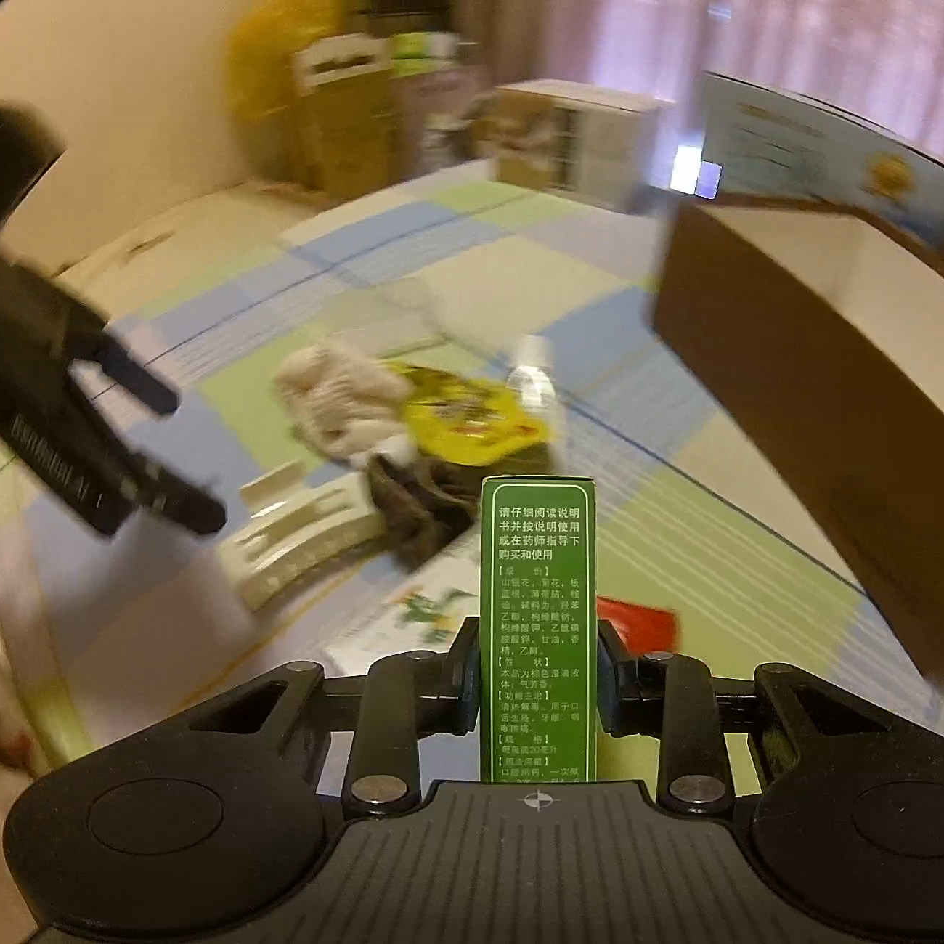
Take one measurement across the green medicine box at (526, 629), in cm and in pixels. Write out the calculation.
Physical size ≈ 2.8 cm
Edge pixels: (478, 630), (597, 628)
Apparent size = √((597 − 478)² + (630 − 628)²) = 119 px
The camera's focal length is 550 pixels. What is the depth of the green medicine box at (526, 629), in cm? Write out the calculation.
Depth = focal length × physical size / apparent size = 550 × 2.8 / 119 = 12.9 cm
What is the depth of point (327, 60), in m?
1.028
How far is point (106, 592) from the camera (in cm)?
23.0
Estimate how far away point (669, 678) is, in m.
0.087
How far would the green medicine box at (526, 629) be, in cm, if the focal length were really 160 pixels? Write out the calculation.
Depth = focal length × physical size / apparent size = 160 × 2.8 / 119 = 3.8 cm
